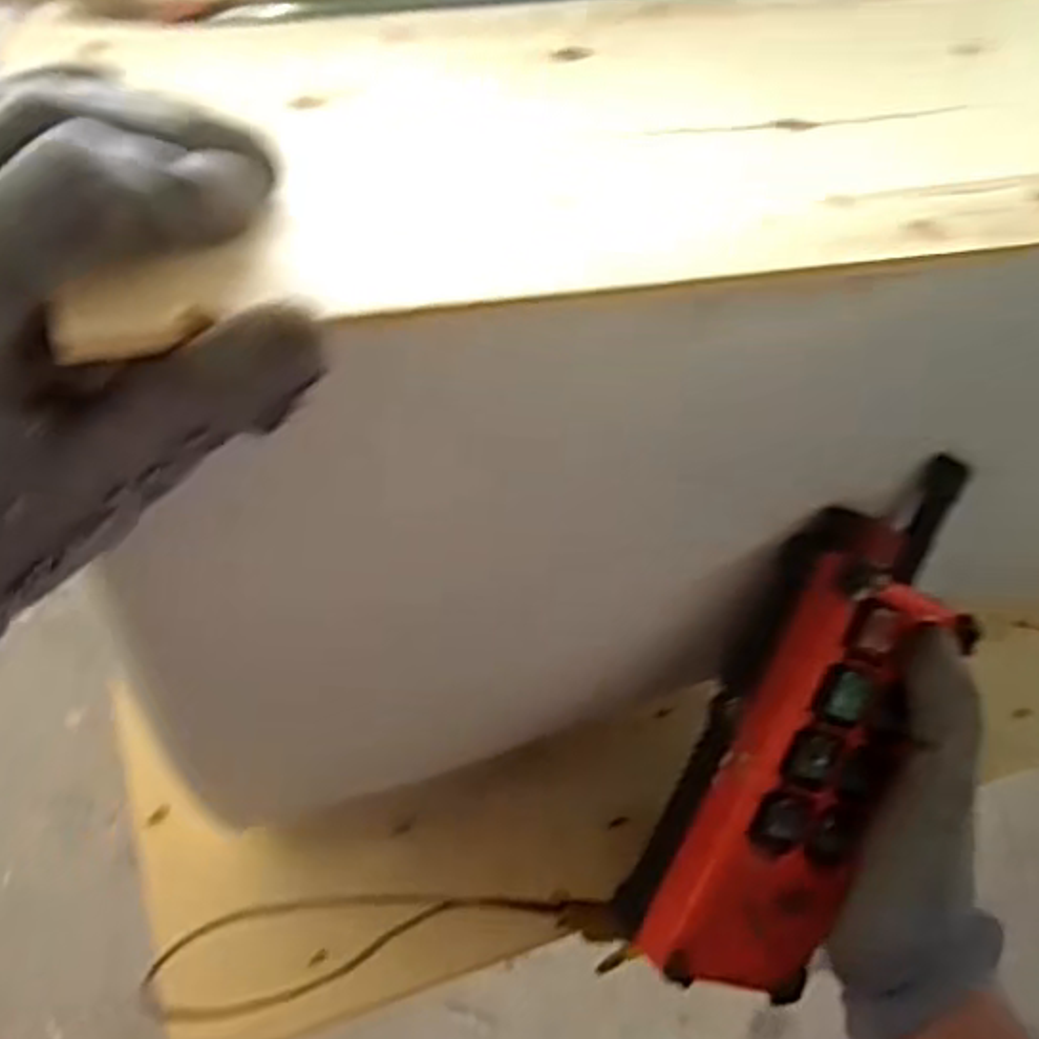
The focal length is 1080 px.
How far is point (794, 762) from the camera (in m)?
0.358
